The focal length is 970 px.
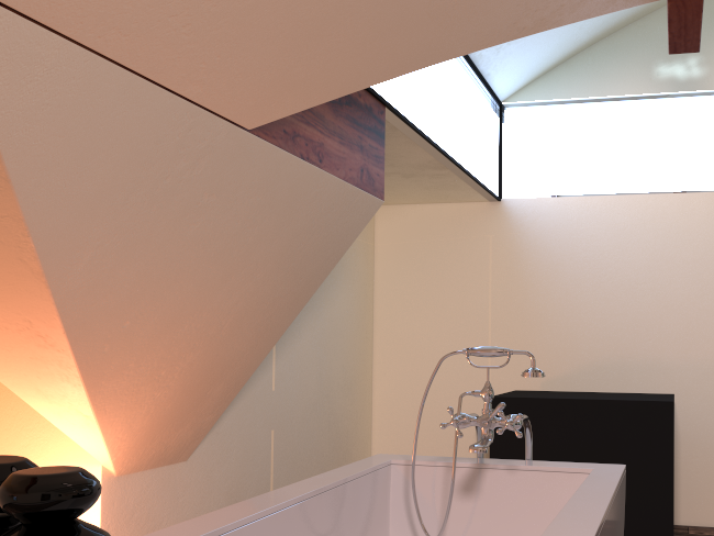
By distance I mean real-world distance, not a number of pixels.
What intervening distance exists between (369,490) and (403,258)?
3392 mm

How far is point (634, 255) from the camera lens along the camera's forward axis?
5.68 metres

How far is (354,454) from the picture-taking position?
18.9 feet

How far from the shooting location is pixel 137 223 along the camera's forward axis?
7.76ft

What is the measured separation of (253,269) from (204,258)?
1.10 feet

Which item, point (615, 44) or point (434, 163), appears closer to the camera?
point (434, 163)

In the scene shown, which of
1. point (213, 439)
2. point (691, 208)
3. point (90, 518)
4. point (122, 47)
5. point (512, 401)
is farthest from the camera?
point (691, 208)

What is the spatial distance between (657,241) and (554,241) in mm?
598

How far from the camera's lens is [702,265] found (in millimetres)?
5553

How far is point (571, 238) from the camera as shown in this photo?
5802mm

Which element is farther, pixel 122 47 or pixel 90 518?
pixel 90 518

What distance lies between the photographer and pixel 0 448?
11.1 feet

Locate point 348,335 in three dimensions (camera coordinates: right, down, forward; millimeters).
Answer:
(-48, 396, 5685)

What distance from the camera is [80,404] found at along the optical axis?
2823 millimetres

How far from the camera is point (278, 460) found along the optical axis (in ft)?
15.3

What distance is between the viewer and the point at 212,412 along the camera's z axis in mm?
3668

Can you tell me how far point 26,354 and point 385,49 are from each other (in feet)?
4.00

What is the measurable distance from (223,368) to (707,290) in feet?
10.7

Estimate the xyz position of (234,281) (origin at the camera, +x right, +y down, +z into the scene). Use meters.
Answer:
(-0.38, 0.04, 3.04)

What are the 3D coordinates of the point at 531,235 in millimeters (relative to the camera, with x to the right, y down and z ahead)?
(1054, -195, 5883)

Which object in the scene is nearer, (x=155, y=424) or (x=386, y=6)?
(x=386, y=6)

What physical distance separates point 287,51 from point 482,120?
142 inches

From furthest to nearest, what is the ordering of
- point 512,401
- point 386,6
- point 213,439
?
point 512,401 → point 213,439 → point 386,6
